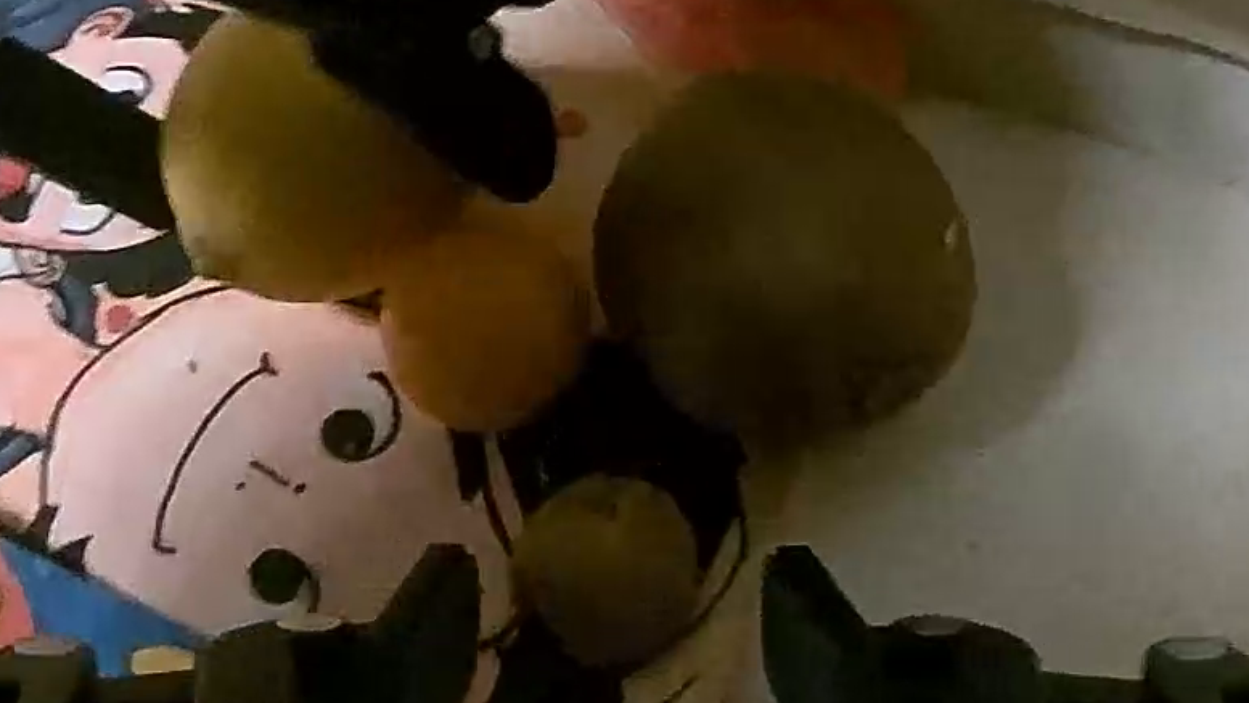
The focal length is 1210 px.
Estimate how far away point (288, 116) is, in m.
0.179
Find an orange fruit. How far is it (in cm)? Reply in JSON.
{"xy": [487, 330], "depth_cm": 18.1}
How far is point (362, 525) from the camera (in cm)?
19.1
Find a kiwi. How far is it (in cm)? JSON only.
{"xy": [785, 274], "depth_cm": 17.0}
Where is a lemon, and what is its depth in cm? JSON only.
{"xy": [270, 193], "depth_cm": 18.1}
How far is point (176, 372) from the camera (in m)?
0.208
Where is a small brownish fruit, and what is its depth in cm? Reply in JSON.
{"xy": [616, 571], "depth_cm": 16.6}
